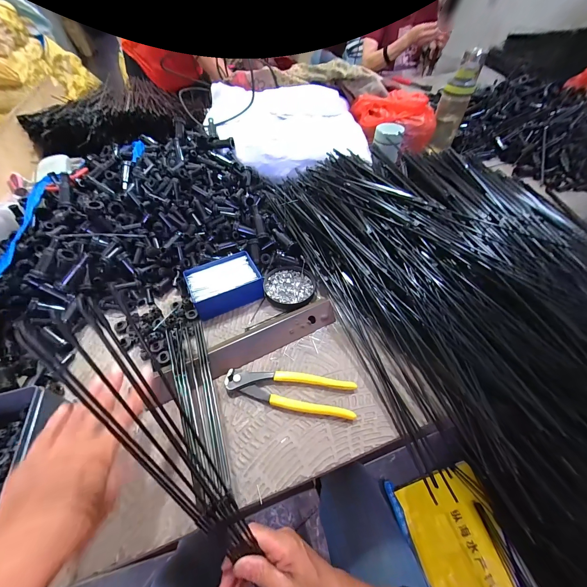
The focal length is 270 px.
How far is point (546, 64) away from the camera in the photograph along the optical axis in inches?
42.50

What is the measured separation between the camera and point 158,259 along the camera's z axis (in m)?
0.469

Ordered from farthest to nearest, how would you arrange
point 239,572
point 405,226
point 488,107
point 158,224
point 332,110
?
point 488,107 → point 332,110 → point 158,224 → point 405,226 → point 239,572

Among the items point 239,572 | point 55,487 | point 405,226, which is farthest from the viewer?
point 405,226

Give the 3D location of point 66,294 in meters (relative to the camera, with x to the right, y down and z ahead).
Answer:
(-0.357, 0.002, 0.429)

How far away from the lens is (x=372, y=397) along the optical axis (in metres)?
0.351

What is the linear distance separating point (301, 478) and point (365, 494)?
21.3 cm

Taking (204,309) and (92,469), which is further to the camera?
(204,309)

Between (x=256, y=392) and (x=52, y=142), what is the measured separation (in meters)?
0.761

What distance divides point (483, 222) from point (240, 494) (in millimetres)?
486

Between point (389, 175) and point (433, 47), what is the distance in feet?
4.515

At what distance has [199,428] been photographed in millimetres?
303

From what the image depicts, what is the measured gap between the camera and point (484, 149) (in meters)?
0.751

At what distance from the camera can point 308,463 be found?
12.03 inches

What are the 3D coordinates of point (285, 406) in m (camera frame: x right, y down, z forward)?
(-0.009, 0.140, 0.341)

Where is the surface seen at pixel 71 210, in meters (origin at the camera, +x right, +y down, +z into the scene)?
(-0.379, -0.141, 0.467)

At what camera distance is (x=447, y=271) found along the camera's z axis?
398 mm

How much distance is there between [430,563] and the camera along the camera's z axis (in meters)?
0.820

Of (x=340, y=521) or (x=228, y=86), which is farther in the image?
(x=228, y=86)

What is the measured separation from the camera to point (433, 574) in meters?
0.805

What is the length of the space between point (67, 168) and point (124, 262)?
37.1cm

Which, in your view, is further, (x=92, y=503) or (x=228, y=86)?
(x=228, y=86)

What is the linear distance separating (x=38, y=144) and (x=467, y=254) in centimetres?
96.1
